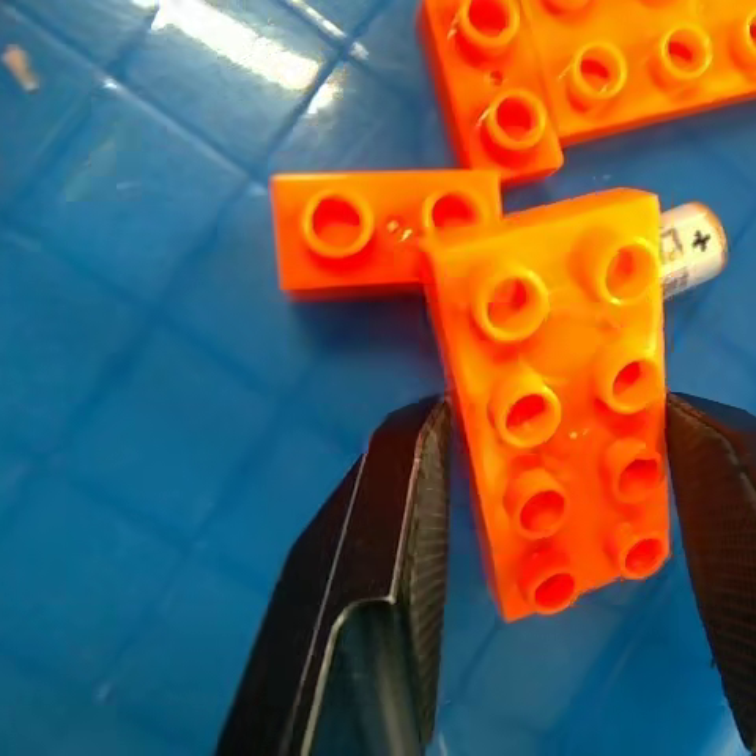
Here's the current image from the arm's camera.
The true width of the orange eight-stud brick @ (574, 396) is 0.031 m.
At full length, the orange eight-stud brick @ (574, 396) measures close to 0.058 m.
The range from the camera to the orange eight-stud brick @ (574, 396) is 0.091 m.
